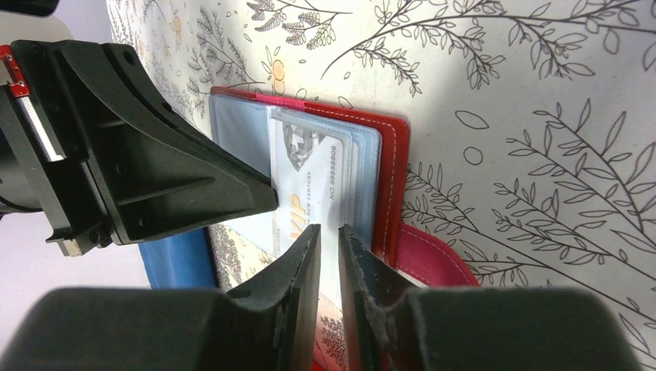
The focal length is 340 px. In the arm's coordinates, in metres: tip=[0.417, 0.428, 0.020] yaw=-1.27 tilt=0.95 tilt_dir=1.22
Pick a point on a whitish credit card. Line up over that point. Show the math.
Whitish credit card: at (306, 151)
Spot straight below the gripper: (352, 220)
Gap right in the image ≈ -0.021 m
Gap up in the image ≈ 0.032 m
Image right, in the arm's axes = (cos(yaw), sin(yaw)) = (cos(-1.27), sin(-1.27)) = (0.296, -0.955)
Image up, in the arm's axes = (-sin(yaw), cos(yaw)) = (0.955, 0.296)
Move = gap right × image right + gap up × image up = -0.021 × (0.296, -0.955) + 0.032 × (0.955, 0.296) = (0.024, 0.030) m
New position = tip + move = (0.417, 0.428) + (0.024, 0.030) = (0.441, 0.458) m
Length of the move = √(0.024² + 0.030²) = 0.038 m
Lined up to begin with (within 0.02 m)? 0.038 ≥ 0.02, so no
